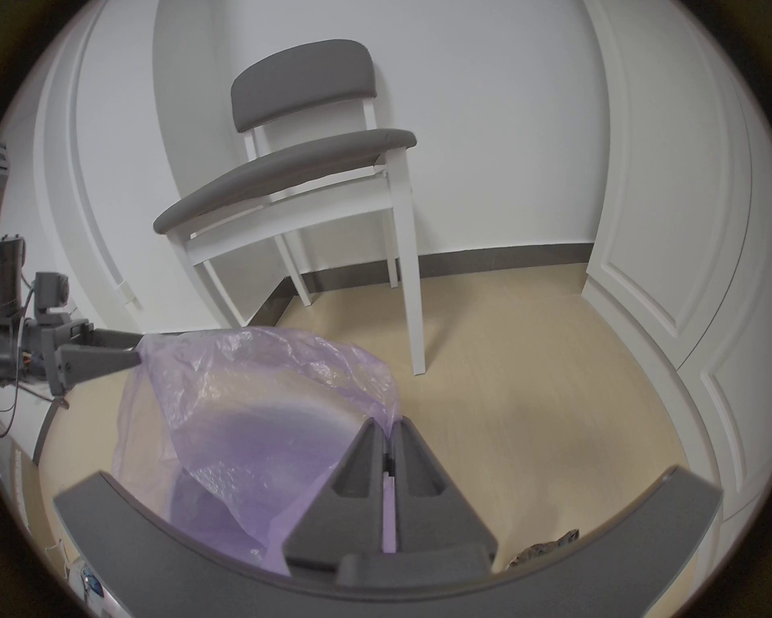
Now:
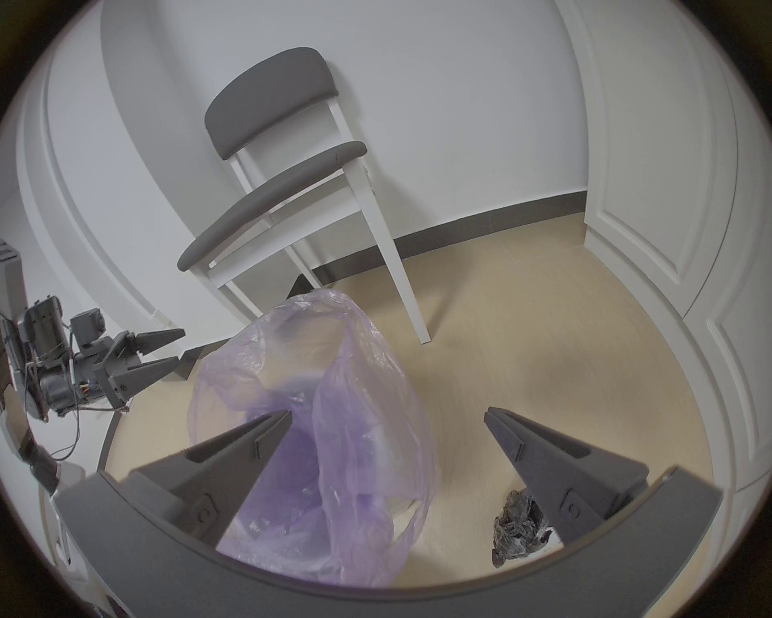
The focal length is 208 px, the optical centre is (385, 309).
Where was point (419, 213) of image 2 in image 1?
[425, 237]
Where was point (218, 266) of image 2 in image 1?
[199, 238]
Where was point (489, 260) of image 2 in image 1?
[489, 297]
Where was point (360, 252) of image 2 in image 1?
[356, 266]
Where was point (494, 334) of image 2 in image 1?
[493, 374]
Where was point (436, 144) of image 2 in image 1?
[458, 171]
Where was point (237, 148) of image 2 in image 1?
[256, 123]
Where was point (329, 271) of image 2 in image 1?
[318, 280]
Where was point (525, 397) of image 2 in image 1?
[524, 444]
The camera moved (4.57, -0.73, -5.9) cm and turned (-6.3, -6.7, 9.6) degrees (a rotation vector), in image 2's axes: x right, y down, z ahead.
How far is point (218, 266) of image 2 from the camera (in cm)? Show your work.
In image 1: (199, 238)
Lens distortion: too large to triangulate
Estimated depth ≈ 30.8 cm
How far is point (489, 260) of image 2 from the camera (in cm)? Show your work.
In image 1: (489, 297)
Lens distortion: too large to triangulate
Estimated depth ≈ 62.2 cm
